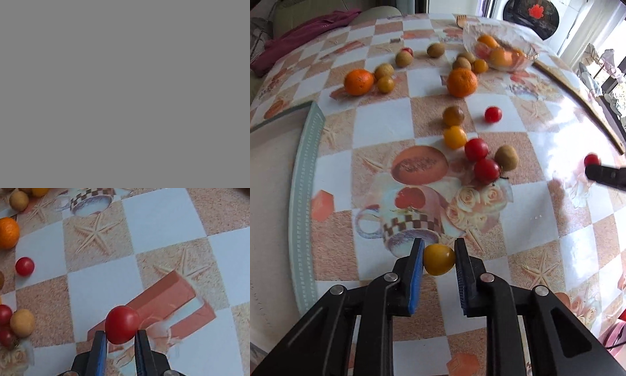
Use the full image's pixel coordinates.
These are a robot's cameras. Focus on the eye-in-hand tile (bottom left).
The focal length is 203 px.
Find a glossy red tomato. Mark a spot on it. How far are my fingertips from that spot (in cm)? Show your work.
Where the fingertips would meet: at (120, 342), depth ≈ 12.9 cm
Glossy red tomato: at (121, 329), depth ≈ 11.3 cm
Ahead = object depth - fingertip depth = 11.3 - 12.9 = -1.6 cm
Right of the fingertips ≈ 0.0 cm
Down from the fingertips ≈ -1.2 cm
Straight-line distance = √(ahead² + right² + down²) = √((-1.6)² + 0.0² + (-1.2)²) = 2.0 cm
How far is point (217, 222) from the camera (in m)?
0.161
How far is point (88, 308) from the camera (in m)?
0.172
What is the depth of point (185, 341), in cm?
14.6
